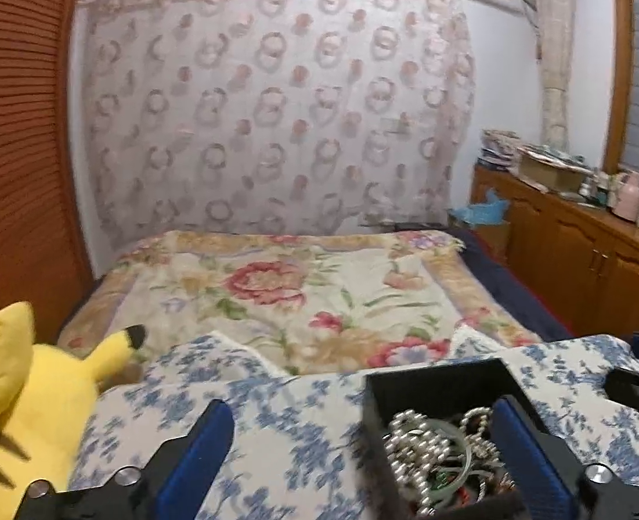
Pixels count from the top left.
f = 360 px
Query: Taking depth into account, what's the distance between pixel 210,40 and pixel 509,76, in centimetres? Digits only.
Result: 183.4
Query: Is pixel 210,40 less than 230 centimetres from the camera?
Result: Yes.
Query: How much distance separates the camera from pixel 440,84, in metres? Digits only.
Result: 1.879
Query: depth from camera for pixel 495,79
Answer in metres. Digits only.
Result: 1.906
